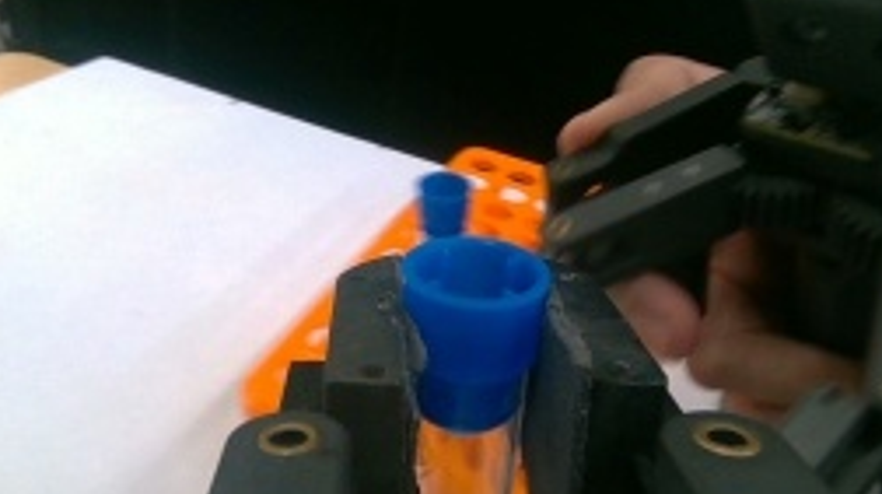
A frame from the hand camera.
est. length of the blue cap at (477, 282) (m)	0.027
